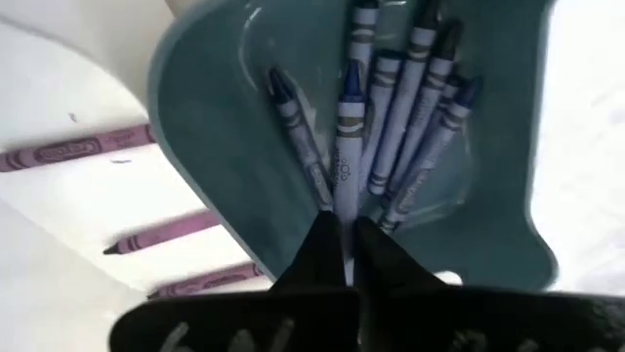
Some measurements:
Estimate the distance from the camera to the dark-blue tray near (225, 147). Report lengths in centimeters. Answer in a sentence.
Seen from the camera, the dark-blue tray near (225, 147) lies at a depth of 9.6 cm.
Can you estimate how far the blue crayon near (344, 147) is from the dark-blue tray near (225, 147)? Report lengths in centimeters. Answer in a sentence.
The real-world distance between the dark-blue tray near (225, 147) and the blue crayon near (344, 147) is approximately 3.7 cm.
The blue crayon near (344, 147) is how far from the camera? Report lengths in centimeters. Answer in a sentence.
Seen from the camera, the blue crayon near (344, 147) lies at a depth of 10.2 cm.
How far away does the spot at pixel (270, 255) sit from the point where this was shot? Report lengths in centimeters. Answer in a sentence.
By my estimate, the spot at pixel (270, 255) is 10.4 cm from the camera.
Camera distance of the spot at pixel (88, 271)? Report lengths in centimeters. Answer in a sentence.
The distance between the lens and the spot at pixel (88, 271) is 18.0 cm.
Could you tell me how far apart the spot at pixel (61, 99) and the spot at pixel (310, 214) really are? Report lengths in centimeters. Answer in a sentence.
The segment joining the spot at pixel (61, 99) and the spot at pixel (310, 214) has a length of 10.9 cm.
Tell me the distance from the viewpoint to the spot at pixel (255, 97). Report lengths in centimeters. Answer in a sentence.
The camera is separated from the spot at pixel (255, 97) by 11.8 cm.
